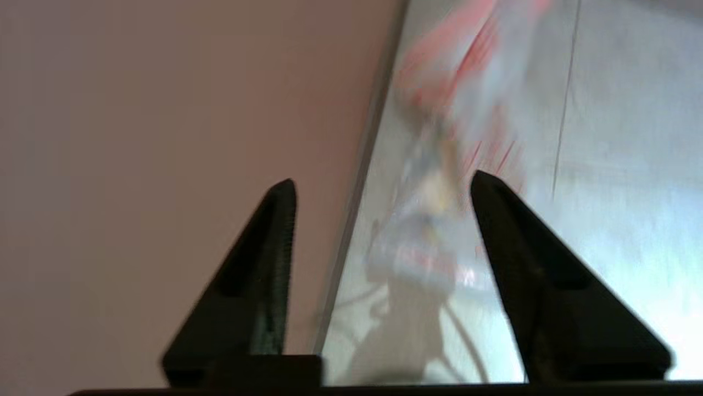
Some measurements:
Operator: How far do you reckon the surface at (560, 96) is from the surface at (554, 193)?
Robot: Approx. 5.8 inches.
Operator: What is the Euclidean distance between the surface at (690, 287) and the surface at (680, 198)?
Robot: Approx. 4.2 inches.
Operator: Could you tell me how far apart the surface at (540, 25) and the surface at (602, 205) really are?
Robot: Approx. 11.6 inches.
